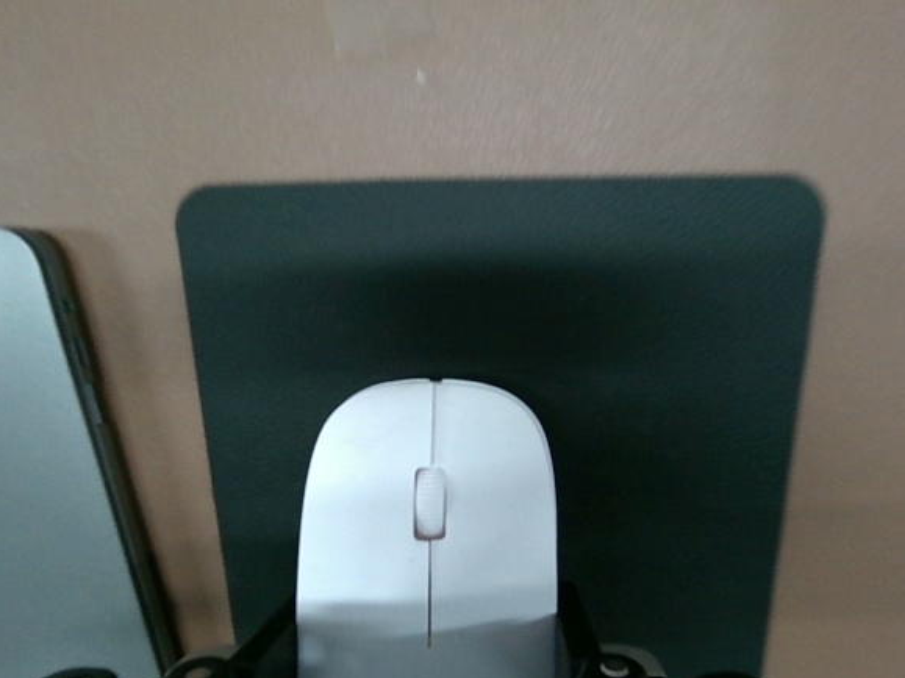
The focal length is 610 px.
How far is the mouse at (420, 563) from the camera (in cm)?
13.7
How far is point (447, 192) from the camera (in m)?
0.151
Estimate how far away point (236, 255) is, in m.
0.158
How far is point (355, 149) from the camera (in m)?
0.149
